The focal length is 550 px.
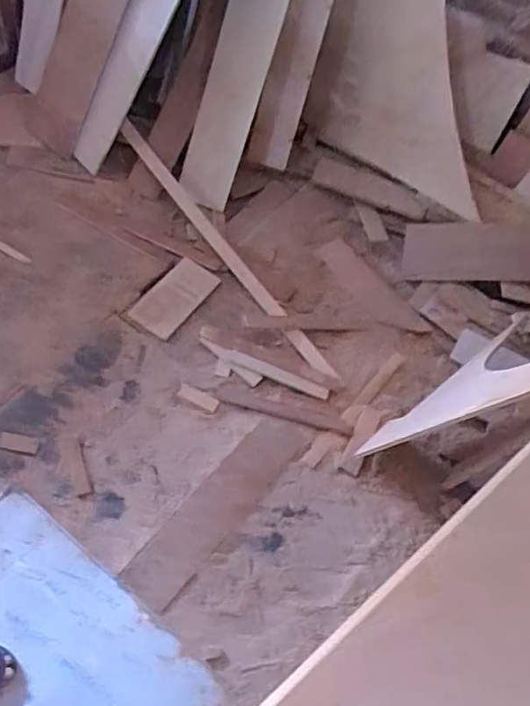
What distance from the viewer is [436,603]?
24.12 inches

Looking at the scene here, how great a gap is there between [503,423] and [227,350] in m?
0.848

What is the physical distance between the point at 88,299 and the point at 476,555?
4.436ft

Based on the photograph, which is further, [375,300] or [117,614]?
[375,300]

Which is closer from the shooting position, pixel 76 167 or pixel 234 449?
pixel 234 449

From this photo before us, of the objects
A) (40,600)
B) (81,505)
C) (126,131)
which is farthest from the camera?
(126,131)

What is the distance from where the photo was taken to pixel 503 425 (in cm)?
172.7

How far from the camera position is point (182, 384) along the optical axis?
62.24 inches

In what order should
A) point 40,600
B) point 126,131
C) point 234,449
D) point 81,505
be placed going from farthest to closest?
point 126,131, point 234,449, point 81,505, point 40,600

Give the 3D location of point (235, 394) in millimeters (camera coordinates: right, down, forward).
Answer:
(-92, 131, 1606)

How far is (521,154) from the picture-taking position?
190.3cm

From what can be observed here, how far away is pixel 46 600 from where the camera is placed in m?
1.204

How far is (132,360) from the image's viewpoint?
1586 mm

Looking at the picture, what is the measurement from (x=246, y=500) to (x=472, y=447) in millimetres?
701

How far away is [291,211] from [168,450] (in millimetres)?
958

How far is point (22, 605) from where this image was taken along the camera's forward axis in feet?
3.868

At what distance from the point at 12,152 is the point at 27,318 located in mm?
618

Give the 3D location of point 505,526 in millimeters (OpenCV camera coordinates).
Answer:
(280, 211, 675)

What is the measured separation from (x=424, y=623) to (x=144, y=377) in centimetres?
112.3

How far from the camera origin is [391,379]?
1.758 meters

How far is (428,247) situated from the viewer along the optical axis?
77.32 inches

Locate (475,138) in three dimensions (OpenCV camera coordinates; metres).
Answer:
(0.652, -0.663, 1.955)

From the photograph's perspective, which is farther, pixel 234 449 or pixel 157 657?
pixel 234 449
